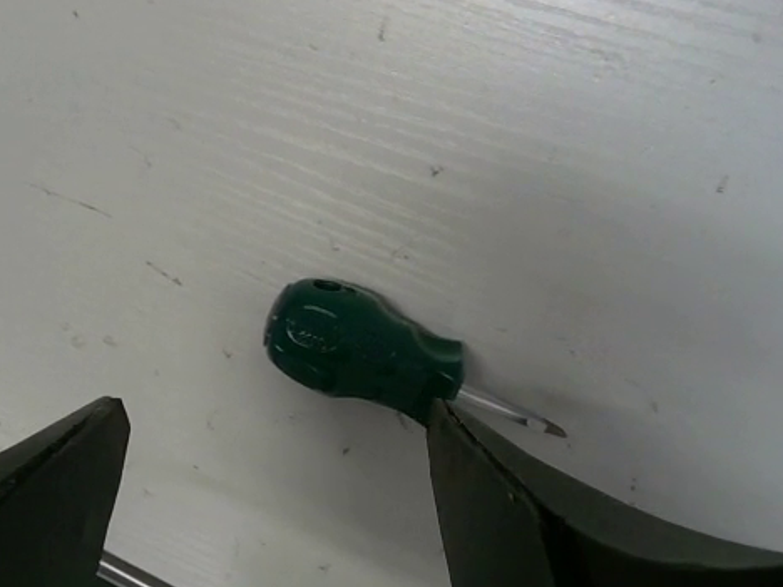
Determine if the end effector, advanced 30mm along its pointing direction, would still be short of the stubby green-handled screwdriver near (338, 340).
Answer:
Yes
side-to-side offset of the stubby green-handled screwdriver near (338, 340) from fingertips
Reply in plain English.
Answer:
Measured left/right from the fingertips, the stubby green-handled screwdriver near (338, 340) sits 1.6cm right.
